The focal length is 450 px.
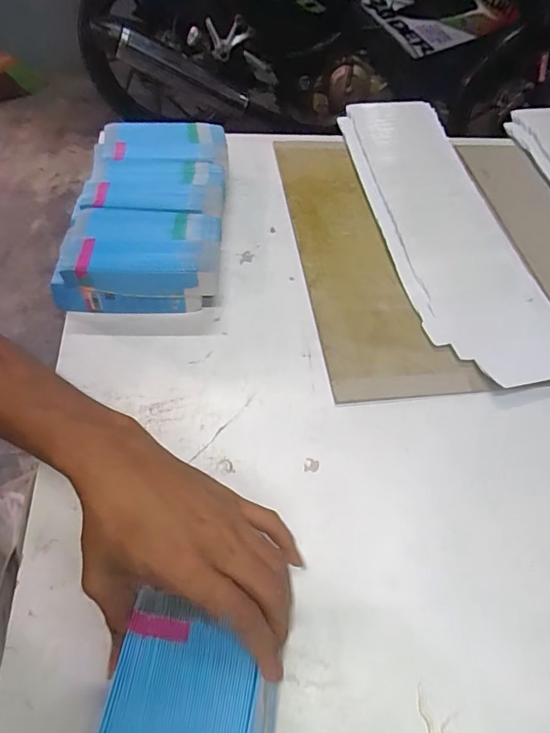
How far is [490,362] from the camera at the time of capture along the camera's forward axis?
1.487ft

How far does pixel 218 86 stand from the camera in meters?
1.404

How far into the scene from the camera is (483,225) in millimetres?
563

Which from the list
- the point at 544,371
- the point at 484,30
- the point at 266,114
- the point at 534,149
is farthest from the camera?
the point at 266,114

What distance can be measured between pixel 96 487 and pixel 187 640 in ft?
0.341

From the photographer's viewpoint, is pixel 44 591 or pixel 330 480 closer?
pixel 44 591

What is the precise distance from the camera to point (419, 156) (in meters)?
0.611

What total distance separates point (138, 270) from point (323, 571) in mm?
319

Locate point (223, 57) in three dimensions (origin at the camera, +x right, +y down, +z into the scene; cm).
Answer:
(-15.3, -92.3, 135.8)

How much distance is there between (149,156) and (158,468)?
409 millimetres

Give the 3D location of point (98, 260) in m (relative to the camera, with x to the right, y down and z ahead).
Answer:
(-0.173, -0.104, 0.448)

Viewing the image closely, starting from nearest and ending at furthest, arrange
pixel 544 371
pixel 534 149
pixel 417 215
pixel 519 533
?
pixel 519 533 < pixel 544 371 < pixel 417 215 < pixel 534 149

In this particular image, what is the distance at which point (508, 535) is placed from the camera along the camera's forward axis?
0.377 metres

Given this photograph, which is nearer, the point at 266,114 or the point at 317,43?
the point at 317,43

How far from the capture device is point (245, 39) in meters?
1.306

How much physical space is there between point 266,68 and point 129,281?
4.051 ft

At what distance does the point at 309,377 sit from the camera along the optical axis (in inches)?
17.64

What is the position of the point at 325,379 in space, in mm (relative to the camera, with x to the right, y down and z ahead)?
(50, 13, 448)

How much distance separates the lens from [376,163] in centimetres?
62.3

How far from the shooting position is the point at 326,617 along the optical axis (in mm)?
338

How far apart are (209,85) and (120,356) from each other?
1.261 m

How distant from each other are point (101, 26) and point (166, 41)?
0.590 feet

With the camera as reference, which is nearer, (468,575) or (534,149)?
(468,575)
